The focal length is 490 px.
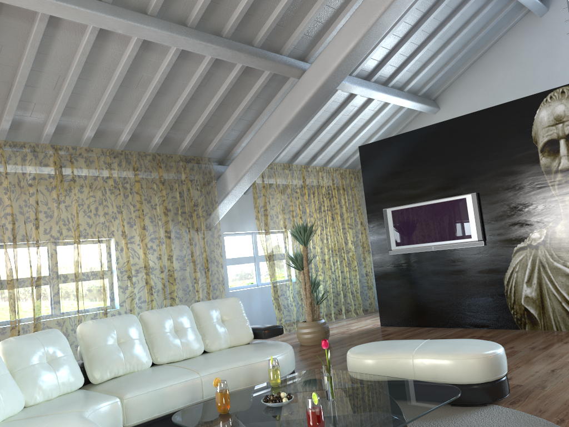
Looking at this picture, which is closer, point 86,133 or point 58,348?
point 58,348

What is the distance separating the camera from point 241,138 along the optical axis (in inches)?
271

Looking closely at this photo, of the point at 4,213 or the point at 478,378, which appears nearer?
the point at 478,378

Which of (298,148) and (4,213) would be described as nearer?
(298,148)

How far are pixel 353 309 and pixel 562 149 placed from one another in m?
15.1

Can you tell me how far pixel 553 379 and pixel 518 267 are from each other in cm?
222

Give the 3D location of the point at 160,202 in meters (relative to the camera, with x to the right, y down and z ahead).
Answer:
(-2.90, -0.25, 11.52)

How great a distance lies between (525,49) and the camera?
23.4ft

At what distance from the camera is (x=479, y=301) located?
5947mm

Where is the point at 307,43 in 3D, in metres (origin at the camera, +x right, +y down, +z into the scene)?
(0.27, -2.00, 5.80)

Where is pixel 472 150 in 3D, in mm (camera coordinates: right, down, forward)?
(2282, -767, 5996)

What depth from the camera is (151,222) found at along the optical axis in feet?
37.0

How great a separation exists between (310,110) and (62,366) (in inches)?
157

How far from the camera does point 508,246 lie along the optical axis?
224 inches

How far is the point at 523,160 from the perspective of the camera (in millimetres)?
5575

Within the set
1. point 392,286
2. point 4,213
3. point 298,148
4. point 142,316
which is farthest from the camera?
point 4,213

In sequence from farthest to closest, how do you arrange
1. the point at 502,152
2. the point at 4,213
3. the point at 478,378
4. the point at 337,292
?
the point at 337,292
the point at 4,213
the point at 502,152
the point at 478,378

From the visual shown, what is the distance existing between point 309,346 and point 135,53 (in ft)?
12.6

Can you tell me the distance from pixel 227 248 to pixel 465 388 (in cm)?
528

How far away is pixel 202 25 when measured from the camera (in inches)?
194

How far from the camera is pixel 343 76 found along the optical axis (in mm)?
5653

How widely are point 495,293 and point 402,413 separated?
4002 millimetres

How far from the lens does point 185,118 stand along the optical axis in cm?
603
